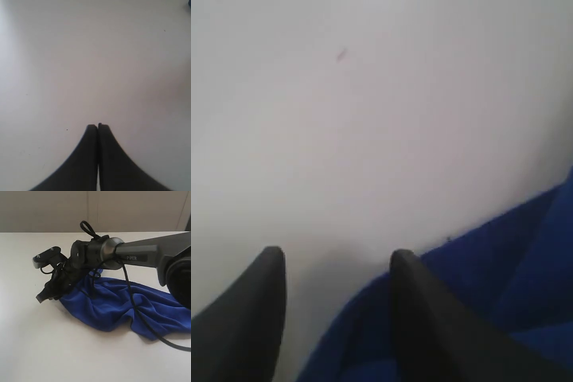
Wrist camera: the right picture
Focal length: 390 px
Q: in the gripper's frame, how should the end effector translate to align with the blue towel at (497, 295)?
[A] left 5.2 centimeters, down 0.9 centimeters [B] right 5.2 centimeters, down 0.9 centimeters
[B] right 5.2 centimeters, down 0.9 centimeters

